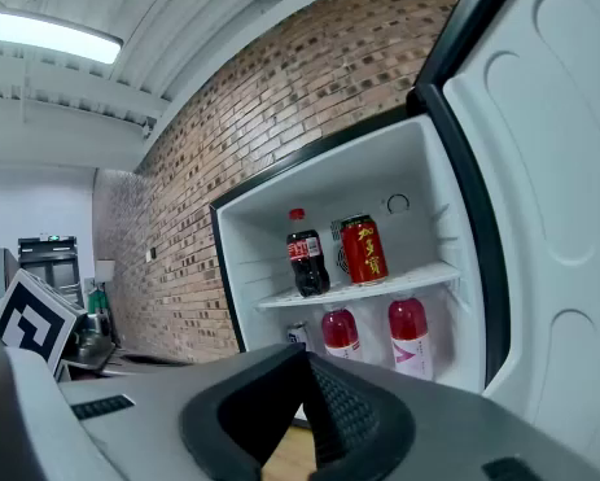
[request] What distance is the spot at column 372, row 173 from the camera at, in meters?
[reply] 0.324 meters
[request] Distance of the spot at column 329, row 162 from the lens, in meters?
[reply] 0.270 meters
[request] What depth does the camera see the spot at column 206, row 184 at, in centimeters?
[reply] 105.9 centimeters
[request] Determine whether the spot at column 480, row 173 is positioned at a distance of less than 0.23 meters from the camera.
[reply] yes
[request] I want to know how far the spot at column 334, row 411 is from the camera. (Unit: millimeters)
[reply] 69 millimeters
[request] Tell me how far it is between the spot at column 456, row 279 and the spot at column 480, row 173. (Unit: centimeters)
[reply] 16.7 centimeters
